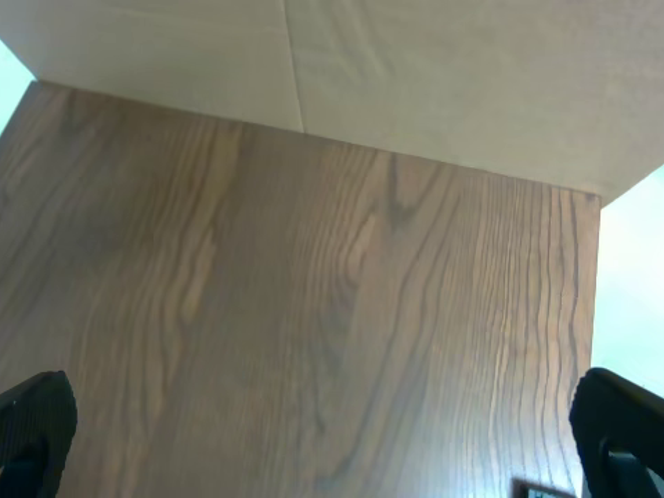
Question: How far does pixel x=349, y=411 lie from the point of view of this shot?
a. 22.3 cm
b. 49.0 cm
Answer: b

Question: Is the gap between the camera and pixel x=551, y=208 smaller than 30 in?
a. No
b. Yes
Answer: b

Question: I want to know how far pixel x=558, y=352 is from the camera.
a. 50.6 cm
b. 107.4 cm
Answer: a

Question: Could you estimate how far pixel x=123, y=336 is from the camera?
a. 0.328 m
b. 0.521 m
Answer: b

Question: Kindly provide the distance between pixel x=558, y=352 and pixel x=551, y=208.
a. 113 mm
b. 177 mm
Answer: b

